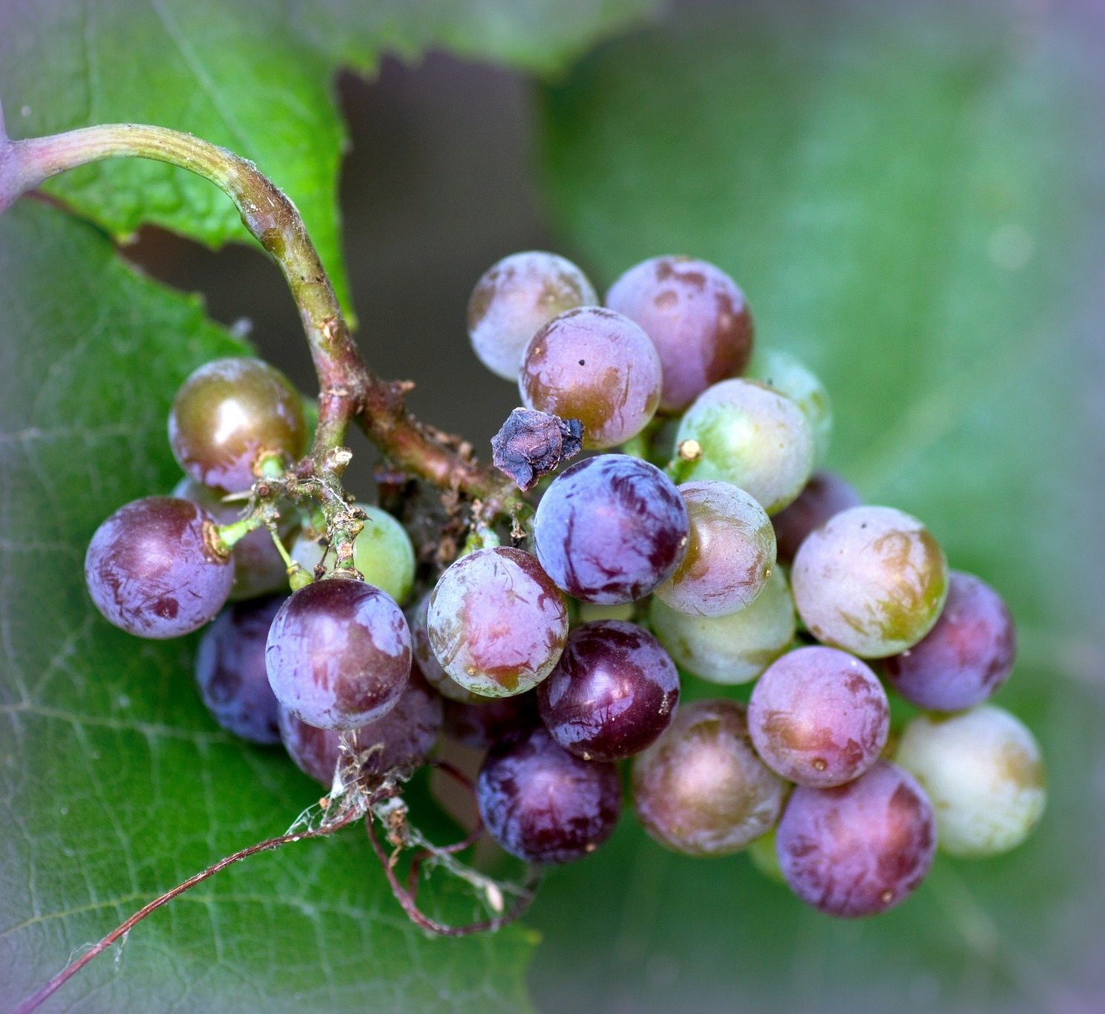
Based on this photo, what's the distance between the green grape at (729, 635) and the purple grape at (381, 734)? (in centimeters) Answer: Around 3.3 cm
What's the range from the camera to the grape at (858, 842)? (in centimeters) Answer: Around 13.9 cm
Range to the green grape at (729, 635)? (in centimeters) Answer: Around 14.0 cm
